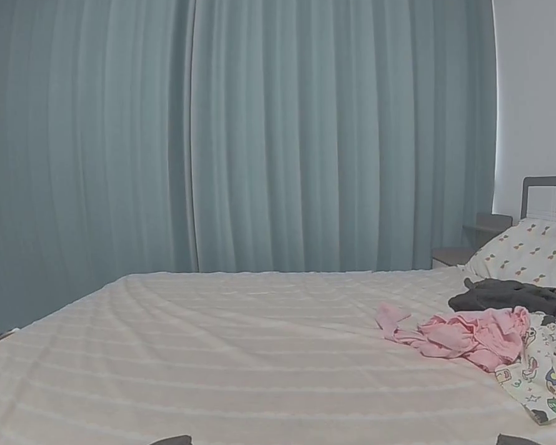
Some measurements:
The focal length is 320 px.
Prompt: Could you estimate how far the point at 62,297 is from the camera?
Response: 1.82 metres.

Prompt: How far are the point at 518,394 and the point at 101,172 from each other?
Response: 2.02 metres.

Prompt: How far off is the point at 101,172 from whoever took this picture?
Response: 1.75 metres.

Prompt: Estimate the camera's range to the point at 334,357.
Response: 0.65 metres.

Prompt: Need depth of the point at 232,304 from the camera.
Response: 1.05 metres.

